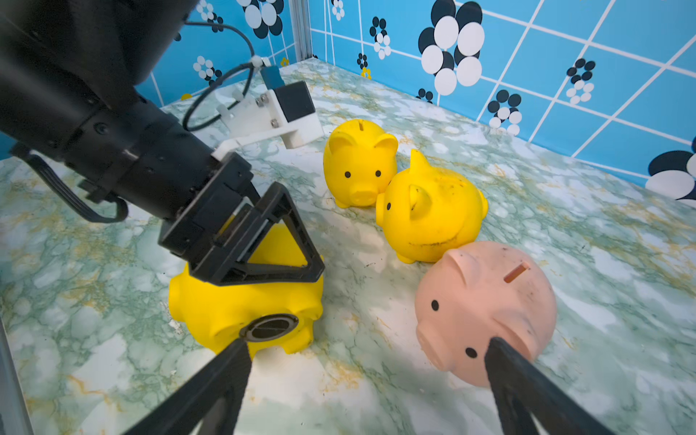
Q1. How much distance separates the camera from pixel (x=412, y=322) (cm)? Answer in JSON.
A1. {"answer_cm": 25.8}

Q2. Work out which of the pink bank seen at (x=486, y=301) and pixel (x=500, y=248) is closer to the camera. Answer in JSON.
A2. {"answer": "pink bank seen at (x=486, y=301)"}

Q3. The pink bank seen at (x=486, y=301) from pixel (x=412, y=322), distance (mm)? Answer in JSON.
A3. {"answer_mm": 105}

